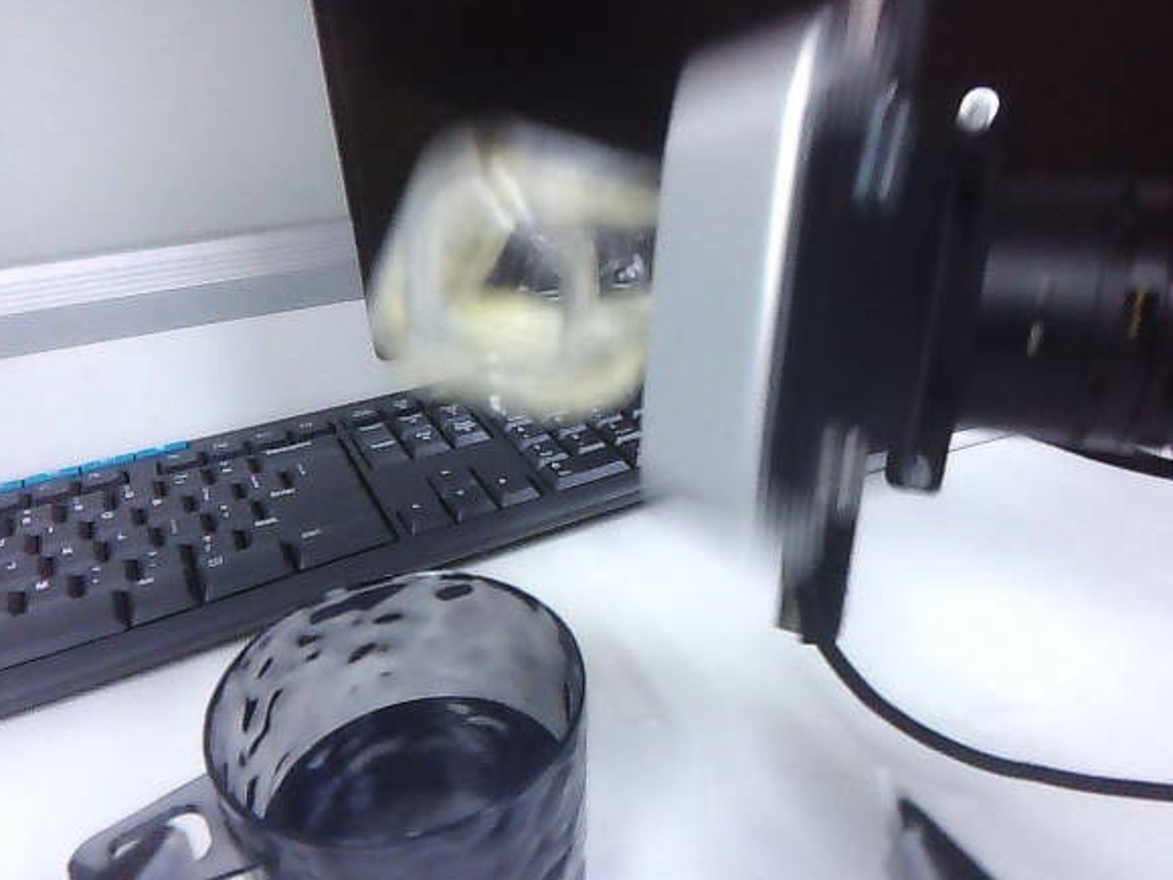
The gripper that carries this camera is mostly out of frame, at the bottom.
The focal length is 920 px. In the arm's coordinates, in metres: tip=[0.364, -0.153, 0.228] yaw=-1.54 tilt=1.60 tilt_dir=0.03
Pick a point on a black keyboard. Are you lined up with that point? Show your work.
Black keyboard: pixel (221, 512)
Where the gripper would land, going straight down: below the picture
Gap right in the picture ≈ -0.157 m
Gap up in the picture ≈ 0.255 m
Picture right, in the arm's axes = (cos(yaw), sin(yaw)) = (cos(-1.54), sin(-1.54)) = (0.031, -1.000)
Picture up, in the arm's axes = (-sin(yaw), cos(yaw)) = (1.000, 0.031)
Move = gap right × picture right + gap up × picture up = -0.157 × (0.031, -1.000) + 0.255 × (1.000, 0.031) = (0.250, 0.165) m
New position = tip + move = (0.364, -0.153) + (0.250, 0.165) = (0.614, 0.012) m
Distance to move = √(0.250² + 0.165²) = 0.300 m
Lined up (within 0.02 m)? 0.300 ≥ 0.02, so no
